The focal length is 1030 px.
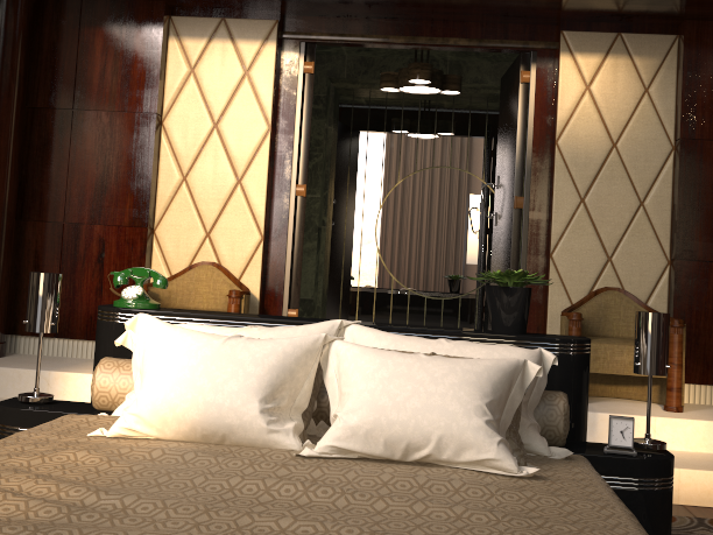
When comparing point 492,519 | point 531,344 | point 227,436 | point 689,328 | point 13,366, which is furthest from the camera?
point 689,328

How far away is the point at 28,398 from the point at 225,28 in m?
2.94

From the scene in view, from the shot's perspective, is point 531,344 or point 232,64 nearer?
point 531,344

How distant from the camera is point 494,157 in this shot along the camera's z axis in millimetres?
7282

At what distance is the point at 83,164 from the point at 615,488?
354cm

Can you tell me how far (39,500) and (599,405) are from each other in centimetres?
352

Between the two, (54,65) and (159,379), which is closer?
(159,379)

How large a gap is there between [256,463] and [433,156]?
5256 millimetres

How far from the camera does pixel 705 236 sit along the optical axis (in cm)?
520

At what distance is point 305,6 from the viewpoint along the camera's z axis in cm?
538

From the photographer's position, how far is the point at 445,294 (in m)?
7.30

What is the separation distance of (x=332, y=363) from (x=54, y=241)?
3.24m

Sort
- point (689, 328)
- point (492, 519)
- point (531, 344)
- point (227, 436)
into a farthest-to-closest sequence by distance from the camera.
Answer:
point (689, 328), point (531, 344), point (227, 436), point (492, 519)

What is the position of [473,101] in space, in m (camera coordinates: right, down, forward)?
(0.83, -1.17, 7.30)

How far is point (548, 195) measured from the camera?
548 cm

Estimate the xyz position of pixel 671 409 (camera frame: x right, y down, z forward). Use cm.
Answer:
(143, 64, 480)

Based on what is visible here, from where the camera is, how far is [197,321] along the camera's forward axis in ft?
10.6

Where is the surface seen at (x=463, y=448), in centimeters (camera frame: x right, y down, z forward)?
(24, 41, 240)

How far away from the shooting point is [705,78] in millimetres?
5211

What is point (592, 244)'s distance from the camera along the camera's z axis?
5.34 metres

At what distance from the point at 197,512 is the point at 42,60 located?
421 cm

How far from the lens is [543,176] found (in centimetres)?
549

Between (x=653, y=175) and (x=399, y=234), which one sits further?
(x=399, y=234)
